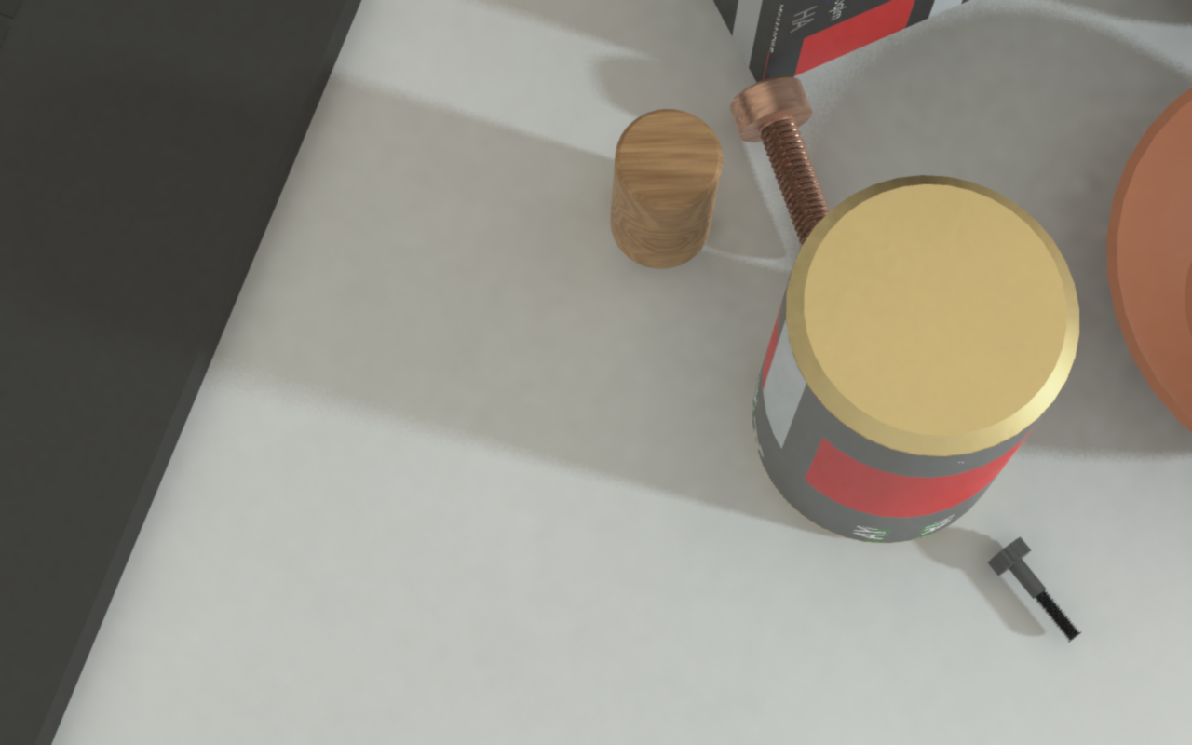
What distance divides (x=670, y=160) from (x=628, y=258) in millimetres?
56

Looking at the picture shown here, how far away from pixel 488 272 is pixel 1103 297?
0.603 feet

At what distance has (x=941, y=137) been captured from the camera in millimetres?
733

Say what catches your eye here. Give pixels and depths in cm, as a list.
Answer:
- cylinder (665, 187): 67.0 cm

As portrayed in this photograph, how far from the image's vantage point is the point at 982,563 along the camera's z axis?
696mm

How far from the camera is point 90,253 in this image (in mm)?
704

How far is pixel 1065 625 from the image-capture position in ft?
2.244

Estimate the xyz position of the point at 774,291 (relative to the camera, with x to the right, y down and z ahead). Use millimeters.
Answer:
(53, -24, 718)

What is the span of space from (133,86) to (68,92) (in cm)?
1.9

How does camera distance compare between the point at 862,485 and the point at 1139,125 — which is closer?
the point at 862,485

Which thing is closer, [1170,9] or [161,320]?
[161,320]

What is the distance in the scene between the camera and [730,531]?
0.697m

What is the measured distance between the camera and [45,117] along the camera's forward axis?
2.350ft

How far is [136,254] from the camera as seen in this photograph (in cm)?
70.5

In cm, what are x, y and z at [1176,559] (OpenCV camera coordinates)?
(16.8, 5.4, 69.8)

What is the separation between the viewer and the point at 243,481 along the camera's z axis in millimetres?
699

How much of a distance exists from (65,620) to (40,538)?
2.5 centimetres
